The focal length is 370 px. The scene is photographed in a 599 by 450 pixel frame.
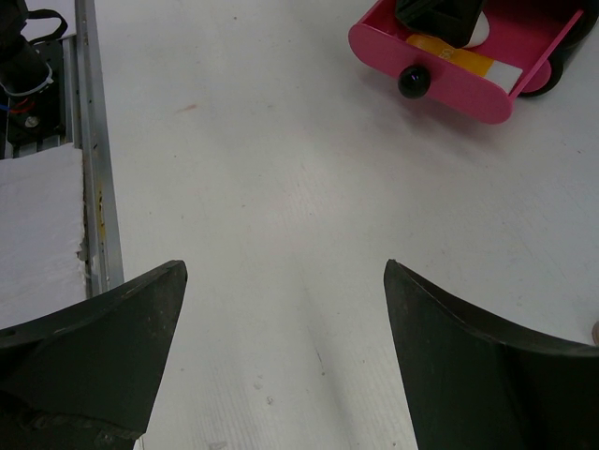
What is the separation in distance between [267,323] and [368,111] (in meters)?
0.272

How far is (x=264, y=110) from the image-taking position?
451 millimetres

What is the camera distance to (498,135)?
0.399 metres

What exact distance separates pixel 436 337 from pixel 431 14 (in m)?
0.348

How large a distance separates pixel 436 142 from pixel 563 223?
0.484 ft

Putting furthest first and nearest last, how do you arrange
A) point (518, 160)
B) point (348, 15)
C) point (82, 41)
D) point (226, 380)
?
point (82, 41)
point (348, 15)
point (518, 160)
point (226, 380)

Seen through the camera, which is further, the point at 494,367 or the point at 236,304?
the point at 236,304

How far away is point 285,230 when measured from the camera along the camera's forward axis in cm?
36.9

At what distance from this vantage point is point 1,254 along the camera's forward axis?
38.5 cm

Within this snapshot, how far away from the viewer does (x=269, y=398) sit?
29.7 centimetres

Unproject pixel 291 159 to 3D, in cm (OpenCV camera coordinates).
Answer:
(-0.9, -7.9, 41.0)

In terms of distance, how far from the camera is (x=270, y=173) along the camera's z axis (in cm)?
40.4

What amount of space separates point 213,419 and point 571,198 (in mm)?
388

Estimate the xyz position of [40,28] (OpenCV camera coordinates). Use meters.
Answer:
(-0.414, -0.322, 0.580)

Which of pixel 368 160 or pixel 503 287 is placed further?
pixel 368 160

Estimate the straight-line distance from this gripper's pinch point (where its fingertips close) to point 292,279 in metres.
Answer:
0.196

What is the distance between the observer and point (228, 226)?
377mm

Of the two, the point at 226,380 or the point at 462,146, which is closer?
the point at 226,380

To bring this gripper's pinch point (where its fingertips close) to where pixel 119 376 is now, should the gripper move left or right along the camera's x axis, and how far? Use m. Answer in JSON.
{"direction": "left", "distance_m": 0.042}

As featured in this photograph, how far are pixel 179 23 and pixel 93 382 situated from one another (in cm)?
60.2

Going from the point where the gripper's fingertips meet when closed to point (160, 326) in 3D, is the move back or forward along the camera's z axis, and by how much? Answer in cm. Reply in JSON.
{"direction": "back", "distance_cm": 2.5}

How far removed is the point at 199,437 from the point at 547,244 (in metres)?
0.347

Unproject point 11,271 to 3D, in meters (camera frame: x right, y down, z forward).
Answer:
(-0.297, 0.042, 0.373)

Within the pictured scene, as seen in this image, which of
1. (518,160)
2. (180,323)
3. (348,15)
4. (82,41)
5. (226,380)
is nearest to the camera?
(226,380)

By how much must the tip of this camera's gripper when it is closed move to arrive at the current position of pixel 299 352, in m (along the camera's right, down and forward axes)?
(0.006, 0.087, 0.162)

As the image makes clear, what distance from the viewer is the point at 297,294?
1.103 feet

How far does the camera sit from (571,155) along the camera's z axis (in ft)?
1.243
